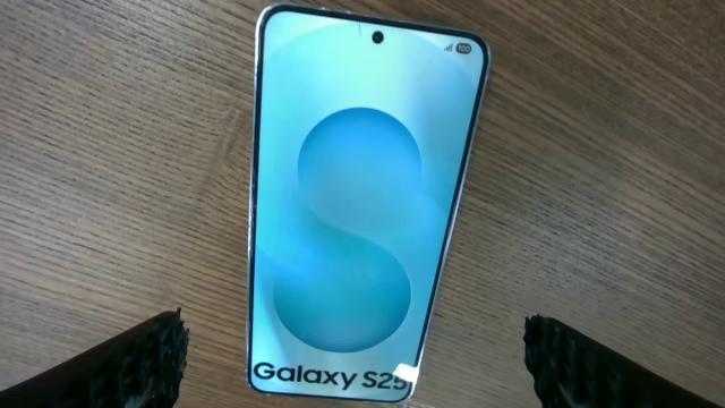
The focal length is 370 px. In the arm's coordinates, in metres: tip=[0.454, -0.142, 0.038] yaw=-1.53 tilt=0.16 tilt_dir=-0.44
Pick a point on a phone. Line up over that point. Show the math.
Phone: at (370, 83)
Spot straight below the gripper: (352, 261)
Gap right in the image ≈ 0.006 m
Gap up in the image ≈ 0.062 m
Image right, in the arm's axes = (cos(yaw), sin(yaw)) = (cos(-1.53), sin(-1.53)) = (0.041, -0.999)
Image up, in the arm's axes = (-sin(yaw), cos(yaw)) = (0.999, 0.041)
Move = gap right × image right + gap up × image up = 0.006 × (0.041, -0.999) + 0.062 × (0.999, 0.041) = (0.062, -0.003) m
New position = tip + move = (0.454, -0.142) + (0.062, -0.003) = (0.516, -0.145) m
Distance to move = √(0.062² + (-0.003)²) = 0.062 m
Lined up before the move (within 0.02 m)? 0.062 ≥ 0.02, so no
